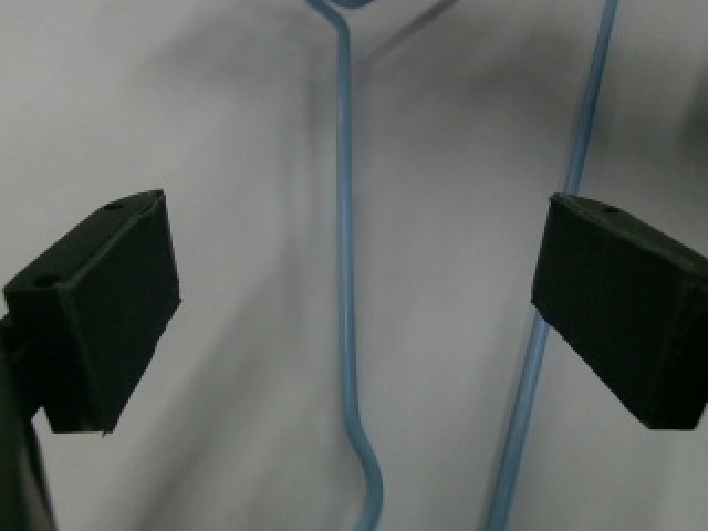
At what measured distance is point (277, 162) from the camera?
164 mm

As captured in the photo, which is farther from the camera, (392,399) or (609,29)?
(609,29)

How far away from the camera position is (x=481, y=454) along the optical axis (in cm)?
13.6

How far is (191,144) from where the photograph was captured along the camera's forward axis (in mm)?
161

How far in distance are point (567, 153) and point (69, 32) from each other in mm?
192

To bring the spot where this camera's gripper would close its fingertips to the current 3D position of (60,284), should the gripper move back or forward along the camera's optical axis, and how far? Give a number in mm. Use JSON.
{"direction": "back", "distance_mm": 43}

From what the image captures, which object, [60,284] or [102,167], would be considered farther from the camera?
[102,167]

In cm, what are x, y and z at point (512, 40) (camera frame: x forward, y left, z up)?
(20.7, -6.7, 9.6)

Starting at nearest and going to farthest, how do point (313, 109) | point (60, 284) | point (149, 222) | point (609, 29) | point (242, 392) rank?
point (60, 284)
point (149, 222)
point (242, 392)
point (313, 109)
point (609, 29)

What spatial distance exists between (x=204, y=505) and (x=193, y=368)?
3.5 cm

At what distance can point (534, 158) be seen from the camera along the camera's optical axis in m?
0.183

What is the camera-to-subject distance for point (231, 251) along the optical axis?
14.8cm

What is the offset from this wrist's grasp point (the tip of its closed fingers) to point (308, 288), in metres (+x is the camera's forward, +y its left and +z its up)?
(0.039, 0.013, -0.012)

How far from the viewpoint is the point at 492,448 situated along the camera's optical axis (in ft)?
0.450

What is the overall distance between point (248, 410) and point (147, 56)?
134mm

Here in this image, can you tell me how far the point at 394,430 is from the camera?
0.441 ft

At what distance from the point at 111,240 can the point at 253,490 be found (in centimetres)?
7.8

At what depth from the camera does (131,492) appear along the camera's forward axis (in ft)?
0.384

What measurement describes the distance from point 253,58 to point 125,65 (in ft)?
0.153

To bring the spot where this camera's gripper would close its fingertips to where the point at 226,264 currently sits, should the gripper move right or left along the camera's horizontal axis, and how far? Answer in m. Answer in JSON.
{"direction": "left", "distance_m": 0.038}

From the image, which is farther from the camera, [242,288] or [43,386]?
[242,288]

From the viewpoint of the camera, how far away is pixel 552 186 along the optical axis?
0.179 m

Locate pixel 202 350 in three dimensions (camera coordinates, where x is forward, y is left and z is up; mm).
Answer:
(134, 43, -24)

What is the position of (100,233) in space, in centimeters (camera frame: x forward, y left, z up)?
(7.9, 4.3, 0.5)

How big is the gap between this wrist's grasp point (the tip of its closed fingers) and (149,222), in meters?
0.043

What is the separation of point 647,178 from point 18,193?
0.221m

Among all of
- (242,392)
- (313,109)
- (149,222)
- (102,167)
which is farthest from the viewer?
(313,109)
